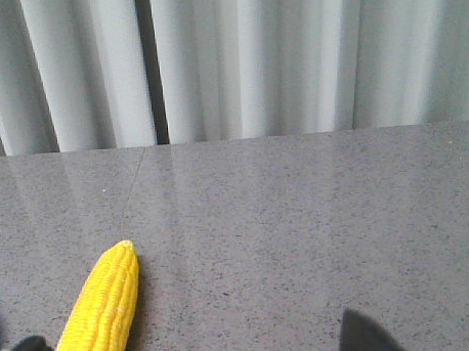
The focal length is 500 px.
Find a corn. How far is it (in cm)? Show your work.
Pixel: (89, 350)
Edges: (72, 311), (129, 328)
Span in pixels = √((129 − 72)² + (328 − 311)²) = 59 px
True span ≈ 4.5 cm
Depth = focal length × true span / span in pixels = 500 × 4.5 / 59 = 38.1 cm
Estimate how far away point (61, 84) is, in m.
0.74
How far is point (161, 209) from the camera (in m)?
0.60
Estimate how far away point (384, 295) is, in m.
0.43
